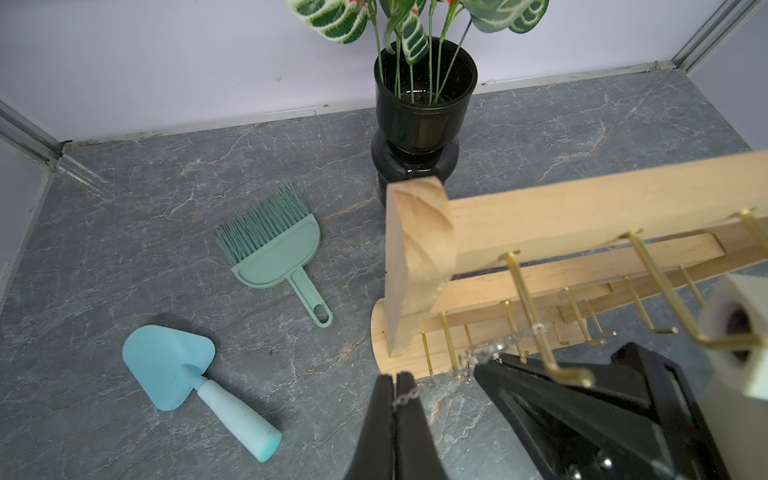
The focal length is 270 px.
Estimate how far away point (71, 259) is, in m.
0.36
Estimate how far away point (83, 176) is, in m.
0.41
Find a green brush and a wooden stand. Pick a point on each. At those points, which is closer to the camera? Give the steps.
Green brush: at (268, 242), depth ~ 36.2 cm
Wooden stand: at (692, 205), depth ~ 7.9 cm
Depths: 7.9 < 36.2
Closer: wooden stand
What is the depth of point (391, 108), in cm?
23.5
